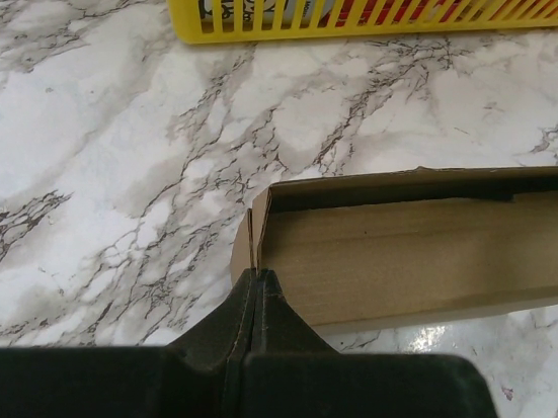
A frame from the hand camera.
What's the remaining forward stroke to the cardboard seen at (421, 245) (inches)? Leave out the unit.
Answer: 0.8
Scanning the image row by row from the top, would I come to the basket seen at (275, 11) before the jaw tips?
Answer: yes
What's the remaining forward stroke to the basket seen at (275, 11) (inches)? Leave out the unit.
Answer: 8.2
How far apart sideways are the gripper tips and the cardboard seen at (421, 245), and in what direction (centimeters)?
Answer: 6.7 right
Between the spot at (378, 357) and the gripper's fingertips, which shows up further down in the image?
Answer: the spot at (378, 357)
